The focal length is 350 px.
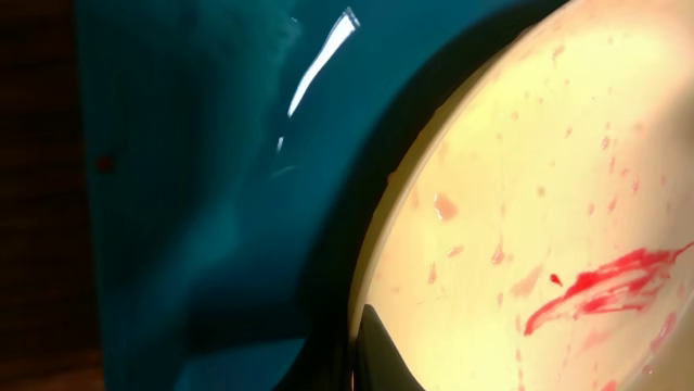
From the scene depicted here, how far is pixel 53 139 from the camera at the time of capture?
0.068 m

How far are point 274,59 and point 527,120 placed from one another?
0.075m

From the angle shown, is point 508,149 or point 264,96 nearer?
point 264,96

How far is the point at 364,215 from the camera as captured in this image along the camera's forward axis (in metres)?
0.092

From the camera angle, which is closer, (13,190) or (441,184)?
(13,190)

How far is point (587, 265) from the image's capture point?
13.4 centimetres

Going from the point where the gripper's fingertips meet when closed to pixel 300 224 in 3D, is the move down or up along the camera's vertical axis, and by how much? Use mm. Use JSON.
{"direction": "up", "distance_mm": 27}

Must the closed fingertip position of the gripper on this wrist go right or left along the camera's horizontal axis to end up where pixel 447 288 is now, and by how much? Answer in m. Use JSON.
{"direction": "right", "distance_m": 0.031}

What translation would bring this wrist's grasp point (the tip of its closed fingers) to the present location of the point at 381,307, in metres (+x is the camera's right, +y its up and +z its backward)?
(0.010, 0.003, -0.003)

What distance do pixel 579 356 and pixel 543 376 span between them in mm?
19

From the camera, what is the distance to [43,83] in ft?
0.212

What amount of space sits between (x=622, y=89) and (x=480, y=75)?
63 millimetres

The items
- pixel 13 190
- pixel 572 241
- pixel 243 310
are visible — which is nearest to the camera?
pixel 13 190

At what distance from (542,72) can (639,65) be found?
45 mm

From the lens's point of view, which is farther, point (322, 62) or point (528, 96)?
point (528, 96)

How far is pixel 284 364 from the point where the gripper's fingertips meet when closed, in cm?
2.1

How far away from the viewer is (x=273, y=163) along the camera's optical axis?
0.081 metres

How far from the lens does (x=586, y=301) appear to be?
138 millimetres

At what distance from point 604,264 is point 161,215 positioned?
0.155m

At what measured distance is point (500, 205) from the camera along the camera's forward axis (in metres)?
0.108

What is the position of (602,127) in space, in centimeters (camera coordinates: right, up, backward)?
(8.7, 2.4, -12.0)

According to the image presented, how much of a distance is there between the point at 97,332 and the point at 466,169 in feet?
0.329

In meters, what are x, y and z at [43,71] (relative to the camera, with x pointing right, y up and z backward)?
(-0.056, 0.023, -0.064)

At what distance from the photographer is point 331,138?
84 millimetres

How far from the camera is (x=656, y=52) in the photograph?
0.118 meters

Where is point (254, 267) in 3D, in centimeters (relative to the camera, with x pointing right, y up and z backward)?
(-2.3, -1.7, -8.6)

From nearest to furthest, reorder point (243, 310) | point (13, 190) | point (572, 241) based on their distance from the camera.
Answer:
1. point (13, 190)
2. point (243, 310)
3. point (572, 241)
